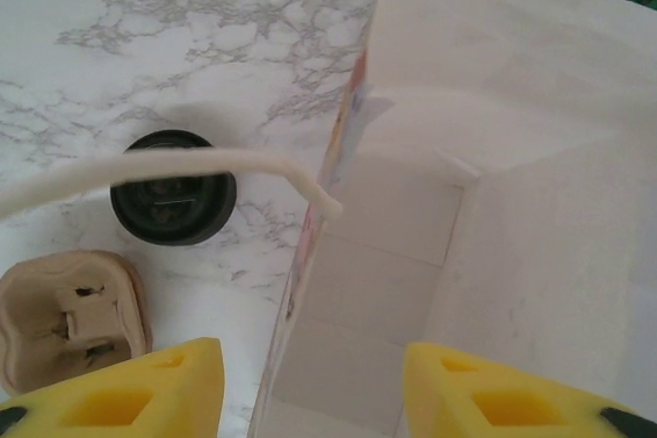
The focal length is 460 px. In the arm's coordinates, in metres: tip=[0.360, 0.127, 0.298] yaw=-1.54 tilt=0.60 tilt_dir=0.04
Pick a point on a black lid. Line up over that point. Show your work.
Black lid: pixel (183, 210)
Where the gripper would land: (317, 289)
Gap right in the picture ~ -0.096 m
Gap up in the picture ~ 0.057 m
Picture right, in the arm's axes = (cos(yaw), sin(yaw)) = (cos(-1.54), sin(-1.54)) = (0.031, -1.000)
Picture up, in the arm's axes = (-sin(yaw), cos(yaw)) = (1.000, 0.031)
Move = gap right * picture right + gap up * picture up = -0.096 * (0.031, -1.000) + 0.057 * (1.000, 0.031) = (0.054, 0.098) m
Target = tip + move = (0.360, 0.127) + (0.054, 0.098) = (0.414, 0.225) m
Distance to move = sqrt(0.054**2 + 0.098**2) = 0.112 m
Lined up to begin with (within 0.02 m)? 0.112 >= 0.02, so no
